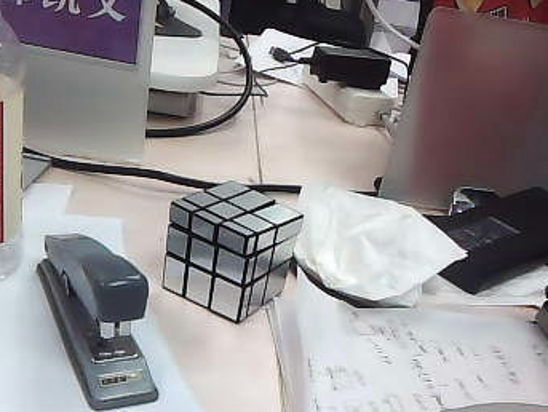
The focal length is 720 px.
Quick one: pixel <293, 232> nearer the lens than pixel <545, 217>? Answer yes or no. Answer: yes
Pixel <449, 0> — depth? Answer: It's 59.1cm away.
Depth order question: does pixel <531, 146> come after pixel <67, 372> going away from the camera? Answer yes or no. Answer: yes
What distance separates pixel <281, 53> from the camera? Answer: It's 103.9cm away.
Estimate depth: pixel <376, 315>. Answer: It's about 45.2cm away.
